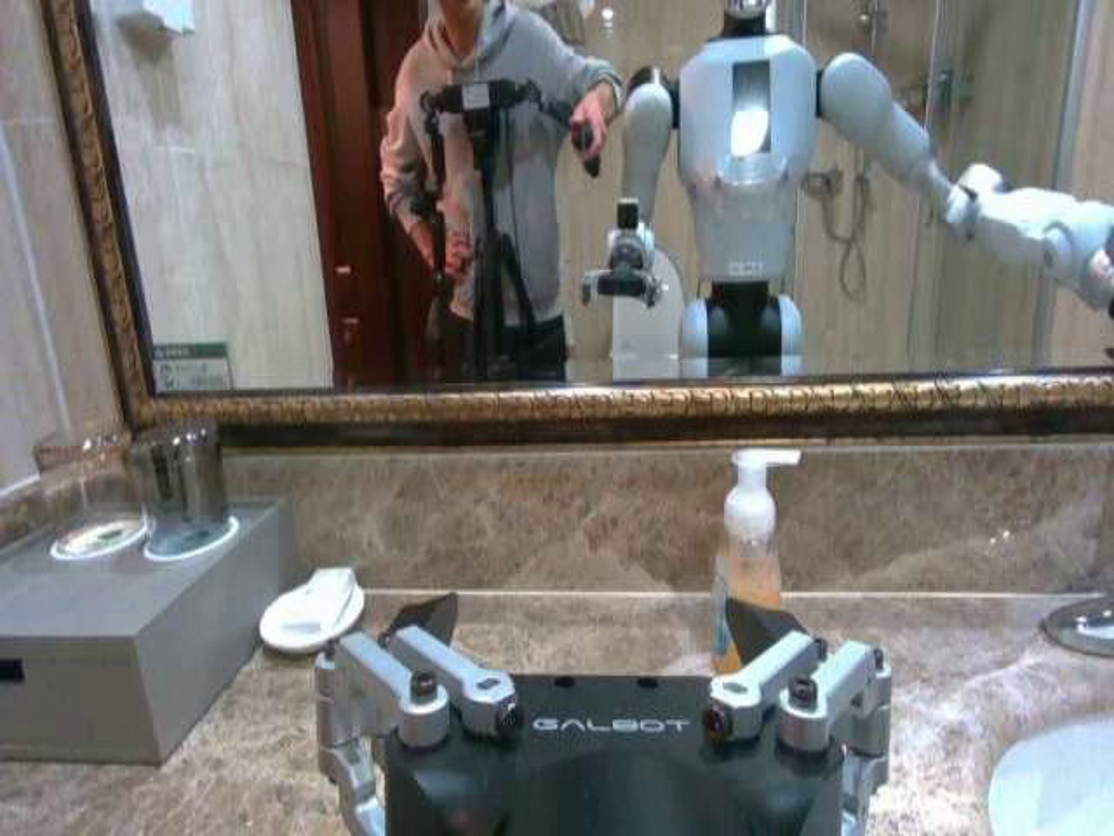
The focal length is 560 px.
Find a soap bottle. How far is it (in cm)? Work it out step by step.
Location: (749, 570)
Edge pixels: (718, 556), (778, 564)
Size in the image = sqrt((778 - 718)^2 + (564 - 556)^2) = 61 px
Physical size: about 4.3 cm
Depth = focal length * physical size / size in the image = 560 * 4.3 / 61 = 39.5 cm
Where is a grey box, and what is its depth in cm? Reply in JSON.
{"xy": [122, 645], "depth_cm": 37.6}
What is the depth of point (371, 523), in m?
0.539
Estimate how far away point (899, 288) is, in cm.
209.7
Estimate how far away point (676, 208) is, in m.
2.159
